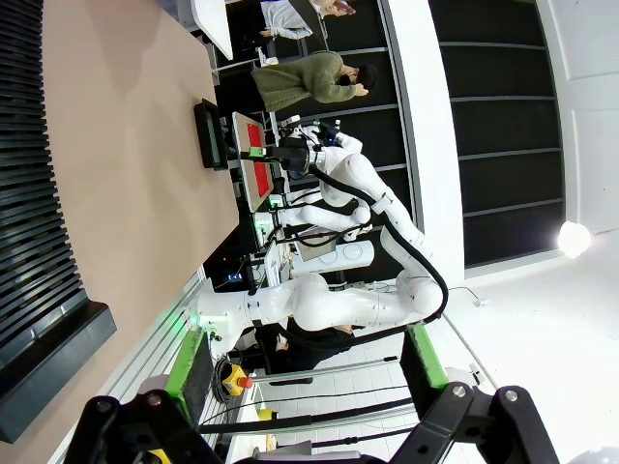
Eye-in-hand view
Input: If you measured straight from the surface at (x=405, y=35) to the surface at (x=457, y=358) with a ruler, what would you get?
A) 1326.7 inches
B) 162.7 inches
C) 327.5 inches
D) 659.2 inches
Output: B
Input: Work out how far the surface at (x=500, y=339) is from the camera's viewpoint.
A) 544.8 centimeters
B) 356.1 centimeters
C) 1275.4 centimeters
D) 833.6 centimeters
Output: B
